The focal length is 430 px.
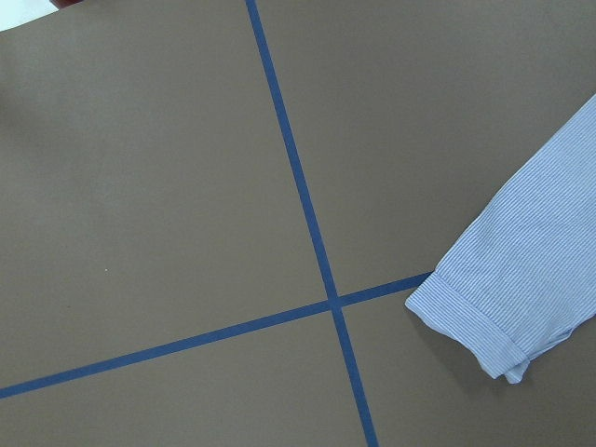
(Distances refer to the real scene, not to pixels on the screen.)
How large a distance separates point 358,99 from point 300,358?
0.863ft

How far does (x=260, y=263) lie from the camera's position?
1.411ft

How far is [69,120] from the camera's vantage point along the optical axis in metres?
0.477

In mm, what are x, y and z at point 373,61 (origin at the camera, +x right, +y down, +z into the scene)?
(77, -167, 440)

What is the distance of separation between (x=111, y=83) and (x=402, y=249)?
0.359 m

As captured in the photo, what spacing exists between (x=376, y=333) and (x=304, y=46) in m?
0.300

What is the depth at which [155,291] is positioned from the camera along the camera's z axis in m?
0.440

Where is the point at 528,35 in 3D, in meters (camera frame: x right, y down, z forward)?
(0.225, -0.186, 0.422)

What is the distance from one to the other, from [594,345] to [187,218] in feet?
1.315

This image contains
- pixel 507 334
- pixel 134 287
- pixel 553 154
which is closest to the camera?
pixel 507 334

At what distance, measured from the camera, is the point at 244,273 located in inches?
16.96

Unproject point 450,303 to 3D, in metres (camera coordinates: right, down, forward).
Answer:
(0.138, 0.070, 0.395)

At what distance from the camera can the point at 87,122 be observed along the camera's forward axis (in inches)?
18.64

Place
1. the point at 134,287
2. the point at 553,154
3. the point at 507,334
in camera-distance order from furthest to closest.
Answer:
1. the point at 134,287
2. the point at 553,154
3. the point at 507,334

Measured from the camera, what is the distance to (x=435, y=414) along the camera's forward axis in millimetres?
394

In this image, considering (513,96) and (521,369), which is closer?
(521,369)

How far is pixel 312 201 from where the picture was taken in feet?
1.414

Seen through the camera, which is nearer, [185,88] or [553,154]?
[553,154]

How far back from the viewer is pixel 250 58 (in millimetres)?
457

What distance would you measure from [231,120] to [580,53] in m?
0.348

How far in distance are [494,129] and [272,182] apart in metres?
0.222

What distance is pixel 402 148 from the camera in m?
0.426

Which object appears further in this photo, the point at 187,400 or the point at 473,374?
the point at 187,400
